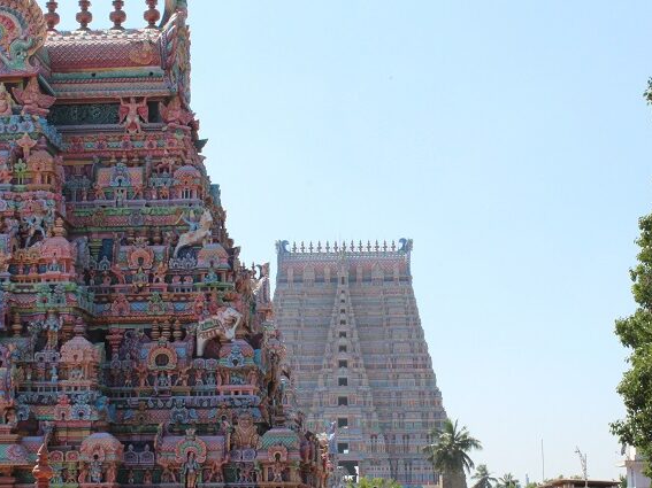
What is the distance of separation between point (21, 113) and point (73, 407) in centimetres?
644

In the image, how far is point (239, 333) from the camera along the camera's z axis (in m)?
27.3

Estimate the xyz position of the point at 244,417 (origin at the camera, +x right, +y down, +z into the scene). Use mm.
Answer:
(-1576, 3353, 25792)

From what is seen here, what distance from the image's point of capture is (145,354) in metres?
26.8

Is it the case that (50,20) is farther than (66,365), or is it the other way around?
(50,20)

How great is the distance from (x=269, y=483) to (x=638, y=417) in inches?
309

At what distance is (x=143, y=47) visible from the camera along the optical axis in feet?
94.5

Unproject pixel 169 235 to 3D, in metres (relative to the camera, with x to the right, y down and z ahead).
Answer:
(-3.24, -0.17, 27.74)

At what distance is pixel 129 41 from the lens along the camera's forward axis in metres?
29.1

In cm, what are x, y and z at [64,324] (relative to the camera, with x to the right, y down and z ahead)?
(-515, 159, 2639)

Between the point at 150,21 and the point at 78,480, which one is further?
the point at 150,21

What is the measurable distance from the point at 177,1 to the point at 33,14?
3.78 m

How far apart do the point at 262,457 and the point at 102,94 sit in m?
8.91

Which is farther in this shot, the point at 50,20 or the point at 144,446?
the point at 50,20

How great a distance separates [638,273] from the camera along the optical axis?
842 inches

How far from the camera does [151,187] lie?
2832 cm

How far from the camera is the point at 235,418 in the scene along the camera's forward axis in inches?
1029

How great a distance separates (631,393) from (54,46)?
1557cm

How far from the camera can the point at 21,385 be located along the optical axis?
25826mm

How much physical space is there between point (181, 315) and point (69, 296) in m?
2.28

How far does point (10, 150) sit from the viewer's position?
27476 mm
